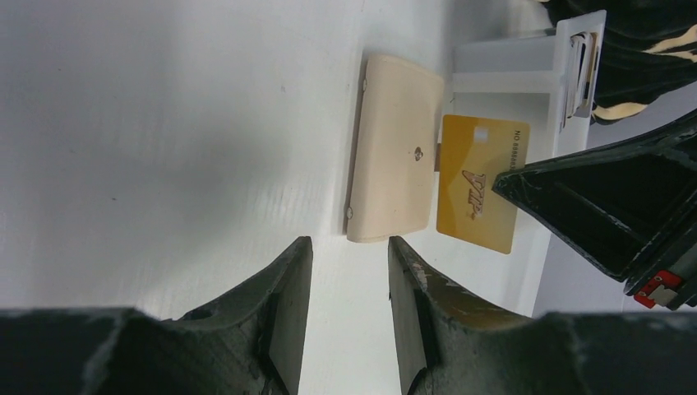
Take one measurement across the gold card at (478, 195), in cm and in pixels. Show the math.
Actual span ≈ 8.2 cm
Endpoints: (474, 243), (487, 118)
Apparent span = √((487 - 474)² + (243 - 118)²) = 126 px
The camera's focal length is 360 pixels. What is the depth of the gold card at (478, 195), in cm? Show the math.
Depth = focal length × actual span / apparent span = 360 × 8.2 / 126 = 23.4 cm
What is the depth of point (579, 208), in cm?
18.3
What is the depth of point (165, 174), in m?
0.129
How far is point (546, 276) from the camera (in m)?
0.746
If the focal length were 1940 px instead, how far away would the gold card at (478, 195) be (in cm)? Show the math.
Depth = focal length × actual span / apparent span = 1940 × 8.2 / 126 = 126.3 cm
